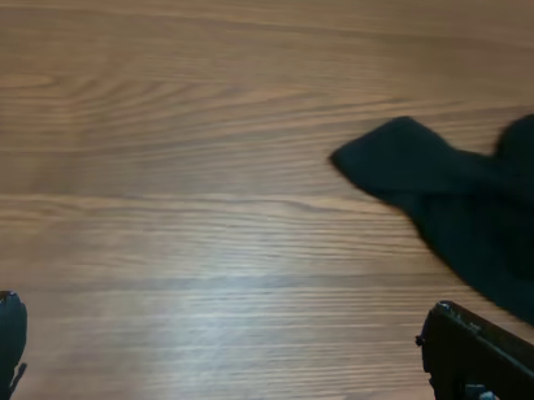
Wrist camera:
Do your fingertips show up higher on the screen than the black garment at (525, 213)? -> Nope
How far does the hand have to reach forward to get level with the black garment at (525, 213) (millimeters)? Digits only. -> 274
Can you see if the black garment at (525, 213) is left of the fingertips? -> Nope
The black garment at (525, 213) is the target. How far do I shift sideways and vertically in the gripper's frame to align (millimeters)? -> 289 right, 146 down
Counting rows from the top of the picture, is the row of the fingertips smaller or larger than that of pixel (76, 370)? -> Smaller
